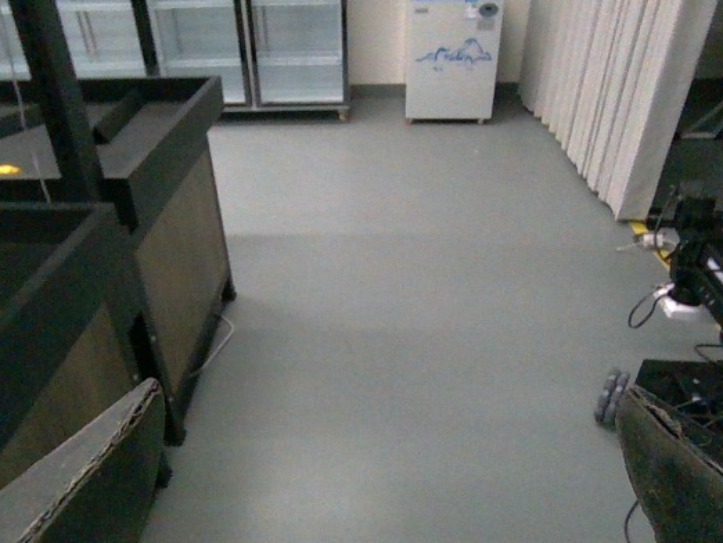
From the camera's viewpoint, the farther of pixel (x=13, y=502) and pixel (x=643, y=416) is pixel (x=643, y=416).
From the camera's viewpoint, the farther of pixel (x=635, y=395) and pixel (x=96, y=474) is pixel (x=635, y=395).
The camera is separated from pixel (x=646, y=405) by 3.6 inches.
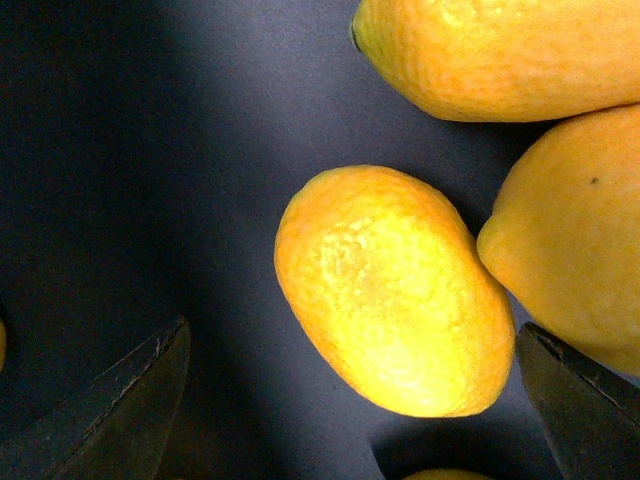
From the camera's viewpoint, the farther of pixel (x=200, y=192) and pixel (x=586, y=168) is pixel (x=200, y=192).
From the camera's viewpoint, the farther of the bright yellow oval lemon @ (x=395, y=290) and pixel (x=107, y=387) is the bright yellow oval lemon @ (x=395, y=290).
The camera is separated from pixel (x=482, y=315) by 3.9 inches.
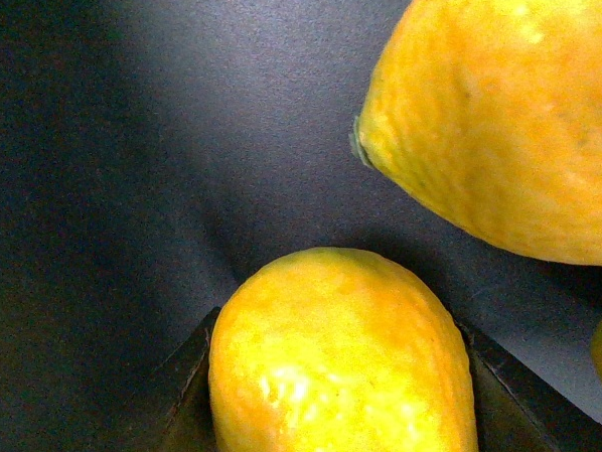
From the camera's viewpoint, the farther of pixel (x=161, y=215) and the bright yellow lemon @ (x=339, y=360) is pixel (x=161, y=215).
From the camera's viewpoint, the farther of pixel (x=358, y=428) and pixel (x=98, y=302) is pixel (x=98, y=302).
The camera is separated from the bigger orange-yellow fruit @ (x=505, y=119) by 2.0 inches.
